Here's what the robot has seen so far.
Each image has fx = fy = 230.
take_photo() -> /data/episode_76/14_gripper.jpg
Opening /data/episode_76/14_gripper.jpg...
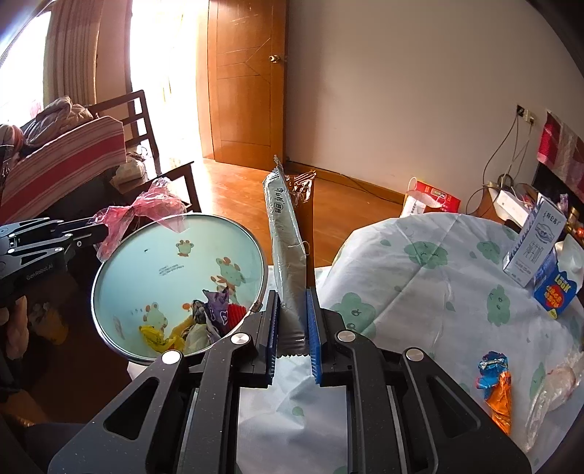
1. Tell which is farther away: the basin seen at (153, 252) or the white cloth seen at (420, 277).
It would be the basin.
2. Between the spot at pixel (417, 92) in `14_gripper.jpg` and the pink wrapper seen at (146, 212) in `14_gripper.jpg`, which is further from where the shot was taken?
The spot at pixel (417, 92) in `14_gripper.jpg` is farther.
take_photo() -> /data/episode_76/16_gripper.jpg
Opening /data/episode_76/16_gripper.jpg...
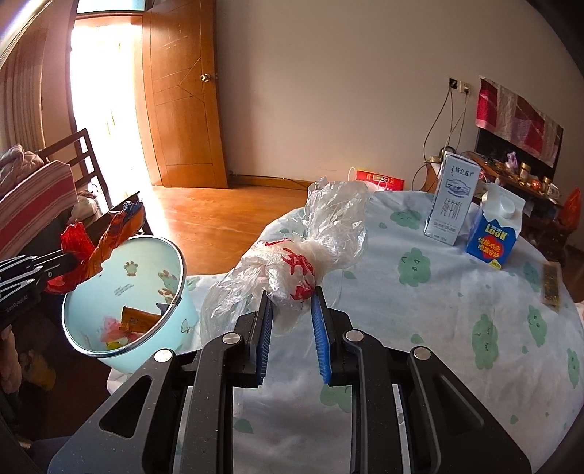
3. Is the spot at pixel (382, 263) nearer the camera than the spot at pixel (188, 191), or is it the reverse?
The spot at pixel (382, 263) is nearer.
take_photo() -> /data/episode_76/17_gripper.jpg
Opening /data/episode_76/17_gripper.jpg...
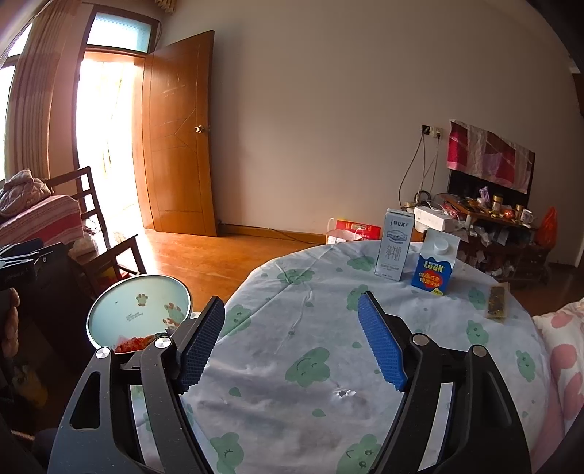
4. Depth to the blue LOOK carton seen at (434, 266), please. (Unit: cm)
I'd say 35.3 centimeters.
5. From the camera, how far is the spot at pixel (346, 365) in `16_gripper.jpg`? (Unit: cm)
That's 6.5 centimeters.
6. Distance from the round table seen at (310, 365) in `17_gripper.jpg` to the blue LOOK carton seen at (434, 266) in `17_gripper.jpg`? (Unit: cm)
About 28.6 centimeters apart.
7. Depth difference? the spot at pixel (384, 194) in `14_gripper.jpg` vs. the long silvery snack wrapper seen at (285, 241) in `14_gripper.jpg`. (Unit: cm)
Just about 147.6 centimeters.
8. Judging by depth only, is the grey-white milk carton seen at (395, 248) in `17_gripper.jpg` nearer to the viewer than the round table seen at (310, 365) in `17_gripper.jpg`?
no
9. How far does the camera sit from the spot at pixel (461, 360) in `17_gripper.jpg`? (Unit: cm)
Estimated at 5.8 centimeters.
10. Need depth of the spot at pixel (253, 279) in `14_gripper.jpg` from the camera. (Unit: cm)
It's about 31.0 centimeters away.
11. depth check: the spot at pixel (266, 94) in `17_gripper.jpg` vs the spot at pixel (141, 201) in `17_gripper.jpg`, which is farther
The farther one is the spot at pixel (141, 201) in `17_gripper.jpg`.
